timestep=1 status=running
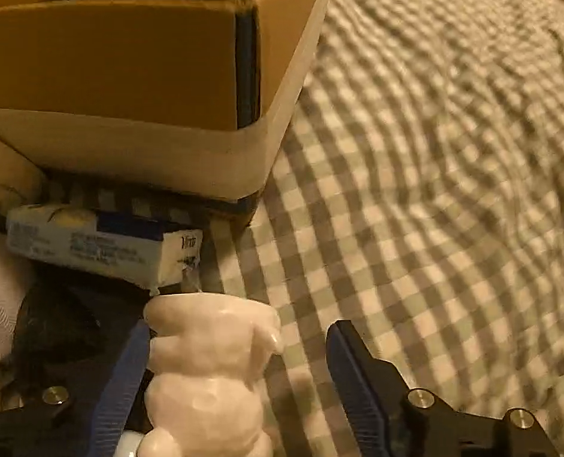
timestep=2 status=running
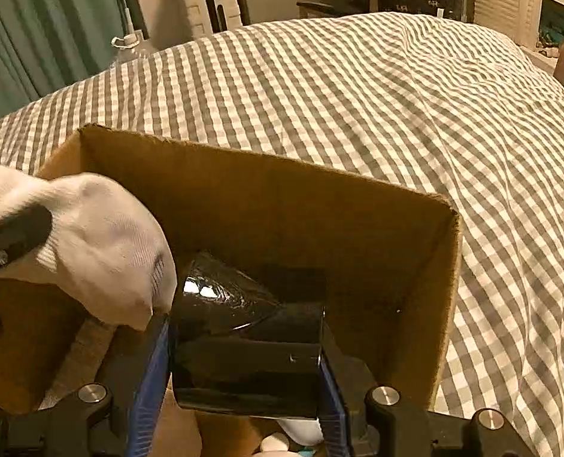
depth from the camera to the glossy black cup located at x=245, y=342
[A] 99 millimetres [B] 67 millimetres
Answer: A
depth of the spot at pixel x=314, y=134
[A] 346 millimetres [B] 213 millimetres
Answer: A
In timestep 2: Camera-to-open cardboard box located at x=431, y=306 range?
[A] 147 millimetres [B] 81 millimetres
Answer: A
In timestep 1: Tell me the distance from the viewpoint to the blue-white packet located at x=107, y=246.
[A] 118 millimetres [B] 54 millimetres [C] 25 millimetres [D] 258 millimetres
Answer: A
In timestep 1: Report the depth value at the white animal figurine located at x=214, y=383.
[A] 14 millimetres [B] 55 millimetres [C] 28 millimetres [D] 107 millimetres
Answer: D
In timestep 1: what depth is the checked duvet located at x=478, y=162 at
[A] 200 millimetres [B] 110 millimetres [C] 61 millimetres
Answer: A
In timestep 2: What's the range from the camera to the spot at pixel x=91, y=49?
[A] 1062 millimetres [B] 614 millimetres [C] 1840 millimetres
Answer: C
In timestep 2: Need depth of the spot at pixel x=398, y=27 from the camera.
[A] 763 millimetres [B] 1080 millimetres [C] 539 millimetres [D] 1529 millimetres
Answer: C
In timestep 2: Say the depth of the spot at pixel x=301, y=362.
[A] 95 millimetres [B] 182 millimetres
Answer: A
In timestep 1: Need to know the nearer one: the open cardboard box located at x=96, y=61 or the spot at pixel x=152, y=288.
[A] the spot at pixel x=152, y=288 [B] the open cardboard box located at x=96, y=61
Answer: B
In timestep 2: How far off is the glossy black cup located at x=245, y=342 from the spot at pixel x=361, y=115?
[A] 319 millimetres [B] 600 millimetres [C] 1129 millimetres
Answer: A
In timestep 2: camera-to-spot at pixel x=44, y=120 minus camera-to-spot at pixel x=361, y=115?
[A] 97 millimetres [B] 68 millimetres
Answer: B
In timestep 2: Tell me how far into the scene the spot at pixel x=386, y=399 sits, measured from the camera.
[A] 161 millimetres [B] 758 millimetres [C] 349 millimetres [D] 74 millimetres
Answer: D
